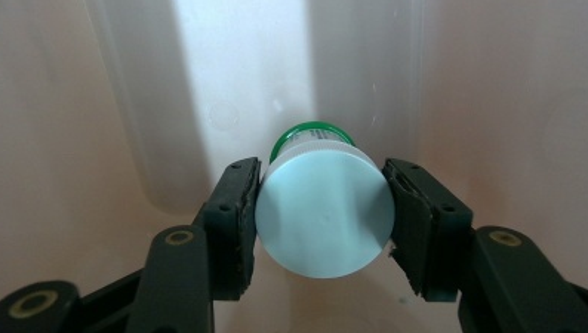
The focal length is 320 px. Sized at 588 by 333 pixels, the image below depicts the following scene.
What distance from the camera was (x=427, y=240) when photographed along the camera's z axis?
2.74 inches

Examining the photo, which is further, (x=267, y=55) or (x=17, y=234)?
(x=17, y=234)

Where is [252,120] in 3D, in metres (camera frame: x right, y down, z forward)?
(-0.020, -0.022, 0.153)

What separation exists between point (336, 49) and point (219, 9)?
0.054 metres

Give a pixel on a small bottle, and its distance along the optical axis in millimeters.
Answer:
(323, 213), 76 millimeters

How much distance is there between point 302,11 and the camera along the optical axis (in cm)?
13.9

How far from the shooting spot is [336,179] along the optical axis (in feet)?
0.245

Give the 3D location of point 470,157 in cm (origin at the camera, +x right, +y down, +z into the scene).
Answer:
(9.5, -0.5, 17.3)

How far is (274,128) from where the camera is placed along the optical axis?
0.510 feet

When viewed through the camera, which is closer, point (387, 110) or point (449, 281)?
point (449, 281)

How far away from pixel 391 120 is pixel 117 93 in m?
0.130

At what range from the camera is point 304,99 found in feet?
0.499

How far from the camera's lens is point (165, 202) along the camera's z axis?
0.165 m

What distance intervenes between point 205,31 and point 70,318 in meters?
0.121

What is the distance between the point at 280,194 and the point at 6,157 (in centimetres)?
15.5

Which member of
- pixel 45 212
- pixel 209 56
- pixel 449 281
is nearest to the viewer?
pixel 449 281

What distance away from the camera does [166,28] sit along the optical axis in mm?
137

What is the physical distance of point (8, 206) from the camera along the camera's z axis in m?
0.162
